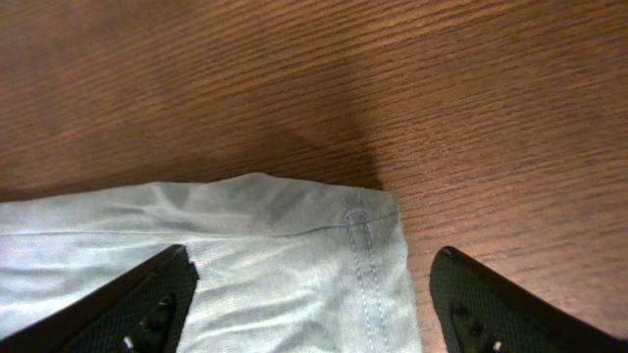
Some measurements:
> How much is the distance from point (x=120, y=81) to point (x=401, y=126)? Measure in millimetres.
~123 millimetres
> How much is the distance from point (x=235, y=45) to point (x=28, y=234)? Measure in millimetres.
~133 millimetres
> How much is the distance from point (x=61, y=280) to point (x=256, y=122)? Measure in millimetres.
~121 millimetres
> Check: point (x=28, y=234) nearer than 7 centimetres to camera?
No.
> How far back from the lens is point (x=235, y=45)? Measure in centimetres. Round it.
About 13 centimetres.
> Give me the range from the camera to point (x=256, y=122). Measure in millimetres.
The camera is 133 millimetres from point (x=256, y=122).
